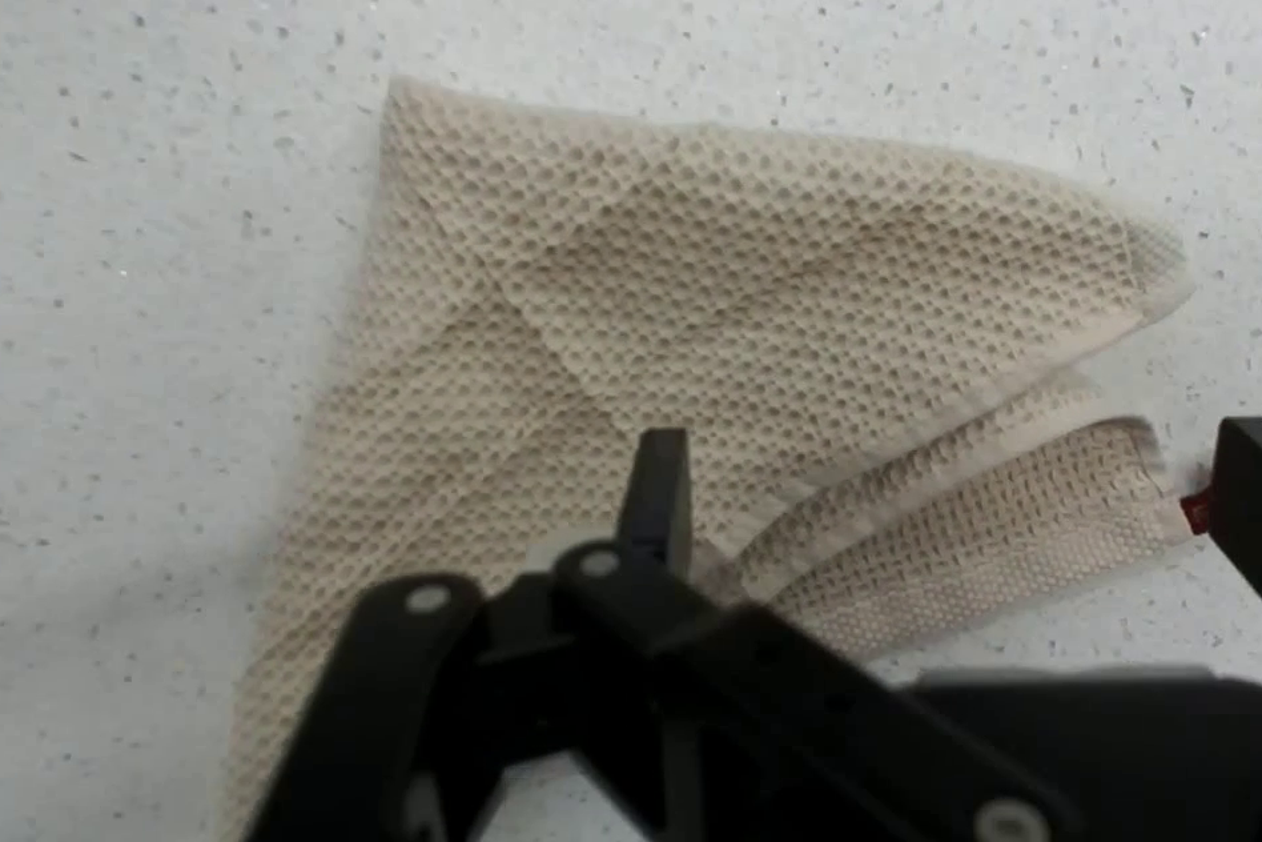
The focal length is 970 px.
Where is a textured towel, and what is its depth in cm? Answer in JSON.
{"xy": [816, 297], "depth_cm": 24.6}
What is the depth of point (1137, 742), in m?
0.09
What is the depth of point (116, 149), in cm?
24.9
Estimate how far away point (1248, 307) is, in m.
0.28
